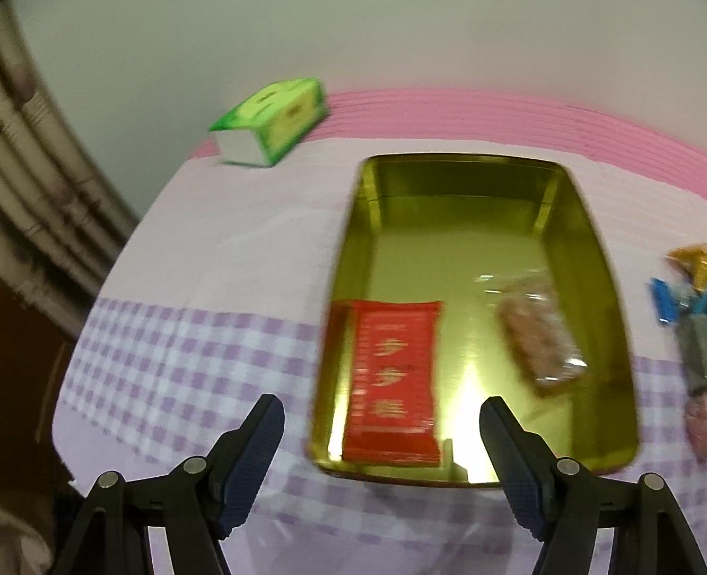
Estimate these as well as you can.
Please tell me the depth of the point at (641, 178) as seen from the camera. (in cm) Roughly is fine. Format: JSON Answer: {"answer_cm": 25}
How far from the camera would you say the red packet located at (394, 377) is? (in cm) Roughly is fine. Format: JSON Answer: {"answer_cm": 19}
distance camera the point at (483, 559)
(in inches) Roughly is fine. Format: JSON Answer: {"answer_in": 5}
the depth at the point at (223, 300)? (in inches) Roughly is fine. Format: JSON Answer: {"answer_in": 10}
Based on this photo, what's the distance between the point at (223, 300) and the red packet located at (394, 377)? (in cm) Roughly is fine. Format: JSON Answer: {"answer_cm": 16}
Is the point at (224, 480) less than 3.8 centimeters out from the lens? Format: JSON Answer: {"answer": false}
